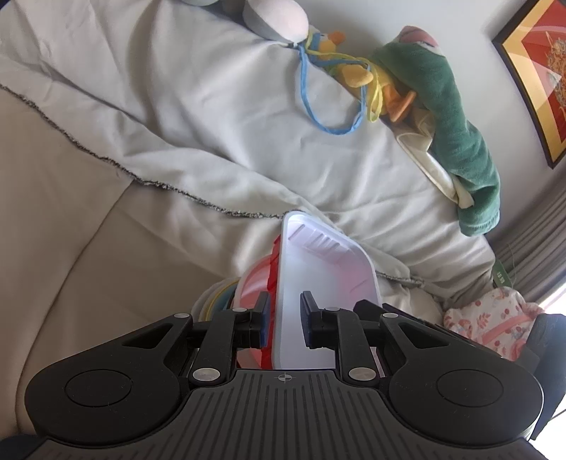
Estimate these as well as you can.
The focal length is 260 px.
Report the depth value at the point at column 395, row 101.
A) 46.9 centimetres B) 14.2 centimetres C) 25.8 centimetres D) 7.8 centimetres
Answer:
A
Depth of the point at column 434, row 247 from the viewer?
A) 27.0 centimetres B) 112.7 centimetres C) 43.5 centimetres D) 70.0 centimetres
Answer:
D
Quick one: the point at column 440, row 173 nearer the lens than the point at column 268, row 37?
A) Yes B) No
Answer:
B
how far the point at column 234, row 110 from the point at column 268, row 37
A) 15.8 centimetres B) 33.4 centimetres
Answer:
A
which is deeper the point at column 274, row 159 or the point at column 293, row 270
A) the point at column 274, row 159 B) the point at column 293, row 270
Answer:
A
Estimate the distance between the camera and the point at column 234, row 110.
A) 45.7 centimetres B) 22.0 centimetres C) 10.6 centimetres
Answer:
A
distance the point at column 293, row 270 and the point at column 274, row 159
A) 67.4 centimetres B) 35.6 centimetres C) 127.5 centimetres D) 241.4 centimetres
Answer:
B
